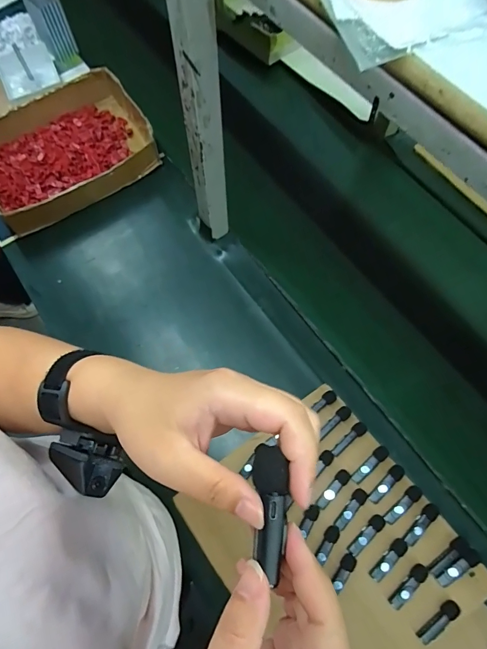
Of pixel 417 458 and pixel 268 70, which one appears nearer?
pixel 417 458

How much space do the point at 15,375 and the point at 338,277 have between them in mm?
625

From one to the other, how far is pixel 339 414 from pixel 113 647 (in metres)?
0.41

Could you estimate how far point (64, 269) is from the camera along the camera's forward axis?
79.1cm

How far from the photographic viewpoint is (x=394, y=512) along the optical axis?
1.636 ft

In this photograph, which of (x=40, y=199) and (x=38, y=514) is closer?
(x=38, y=514)

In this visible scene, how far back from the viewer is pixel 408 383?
2.464 ft

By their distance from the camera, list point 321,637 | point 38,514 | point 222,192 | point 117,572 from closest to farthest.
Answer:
point 321,637 < point 38,514 < point 117,572 < point 222,192

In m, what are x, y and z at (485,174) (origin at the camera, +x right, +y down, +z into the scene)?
(0.176, -0.105, 0.300)

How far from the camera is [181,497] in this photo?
532mm

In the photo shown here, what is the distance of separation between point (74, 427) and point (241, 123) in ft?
2.45

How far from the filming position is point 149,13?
1.26 m

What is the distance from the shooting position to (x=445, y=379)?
2.378 feet

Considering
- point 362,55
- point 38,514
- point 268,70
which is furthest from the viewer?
point 268,70

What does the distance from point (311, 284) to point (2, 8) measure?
45.68 inches

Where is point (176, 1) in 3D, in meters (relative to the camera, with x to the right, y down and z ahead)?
(-0.075, -0.345, 0.462)

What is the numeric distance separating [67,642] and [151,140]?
0.84 metres

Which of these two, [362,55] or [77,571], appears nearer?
[77,571]

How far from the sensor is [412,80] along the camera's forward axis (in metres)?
0.31

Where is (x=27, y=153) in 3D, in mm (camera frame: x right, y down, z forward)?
(-477, -363, 874)

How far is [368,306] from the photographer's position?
750 millimetres

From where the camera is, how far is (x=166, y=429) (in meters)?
0.19

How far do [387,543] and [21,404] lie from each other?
18.94 inches
